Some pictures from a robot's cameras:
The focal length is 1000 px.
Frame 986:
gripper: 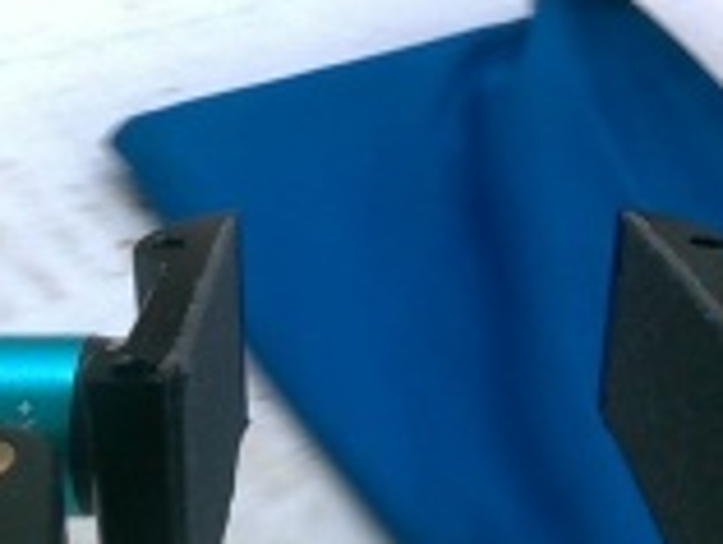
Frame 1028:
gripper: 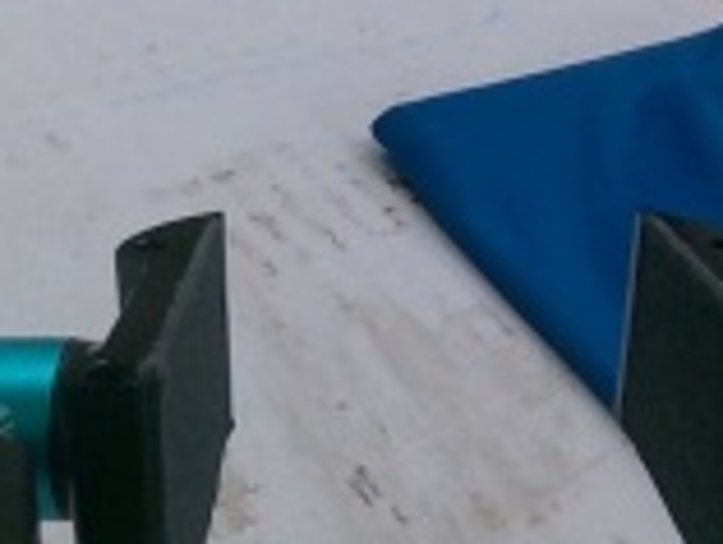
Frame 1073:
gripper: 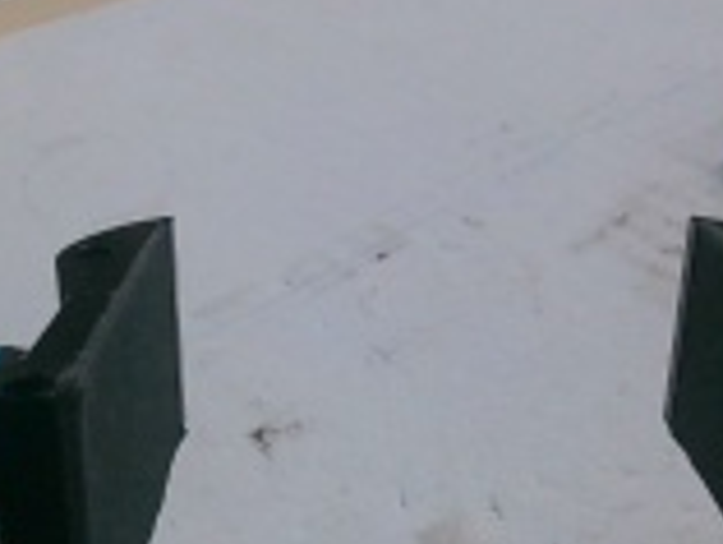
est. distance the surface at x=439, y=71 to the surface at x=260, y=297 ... 14.4 centimetres
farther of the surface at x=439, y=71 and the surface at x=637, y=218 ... the surface at x=439, y=71
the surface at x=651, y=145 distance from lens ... 34.4 centimetres
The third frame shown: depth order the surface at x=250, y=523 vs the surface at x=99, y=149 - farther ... the surface at x=99, y=149
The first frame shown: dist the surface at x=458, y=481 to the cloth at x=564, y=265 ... 7.2 centimetres
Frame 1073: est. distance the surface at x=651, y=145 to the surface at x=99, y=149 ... 19.0 centimetres
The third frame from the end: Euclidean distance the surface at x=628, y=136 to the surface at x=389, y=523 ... 15.1 centimetres
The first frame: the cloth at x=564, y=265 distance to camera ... 25.0 centimetres
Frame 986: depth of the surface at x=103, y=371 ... 8.2 centimetres
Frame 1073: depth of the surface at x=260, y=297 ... 28.5 centimetres
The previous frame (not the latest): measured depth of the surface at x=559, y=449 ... 23.3 centimetres
